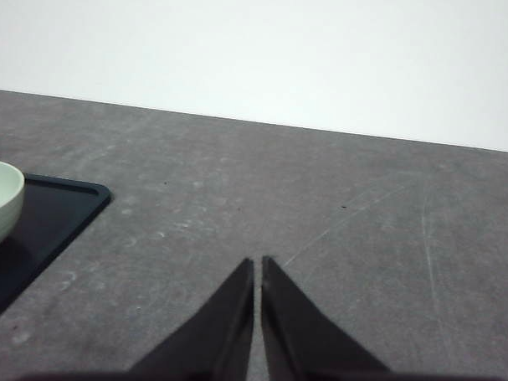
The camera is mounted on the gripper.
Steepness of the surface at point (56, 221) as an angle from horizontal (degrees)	1
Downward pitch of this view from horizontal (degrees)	28
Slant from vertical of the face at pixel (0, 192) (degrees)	30
